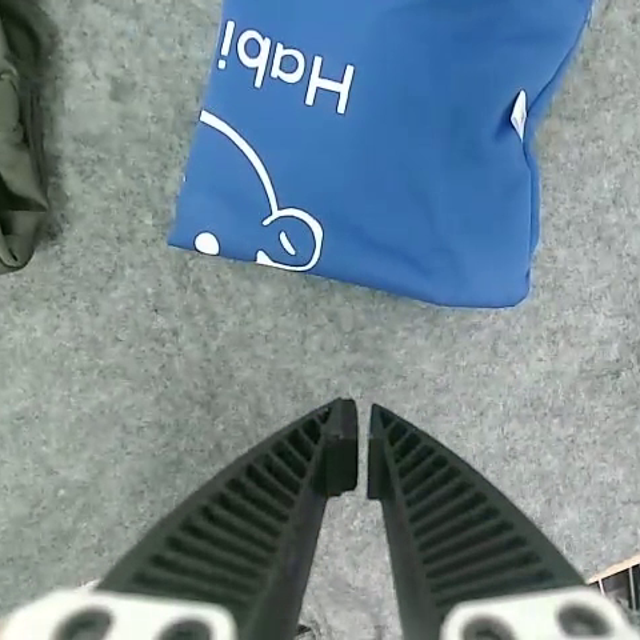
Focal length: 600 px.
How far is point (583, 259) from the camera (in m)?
0.296
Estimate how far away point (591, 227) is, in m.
0.296
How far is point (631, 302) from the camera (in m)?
0.304
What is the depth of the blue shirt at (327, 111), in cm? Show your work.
True span ≈ 13.8 cm
Edge pixels: (207, 85), (534, 157)
Apparent span = sqrt((534 - 207)^2 + (157 - 85)^2) = 335 px
Distance = focal length * true span / apparent span = 600 * 13.8 / 335 = 24.7 cm
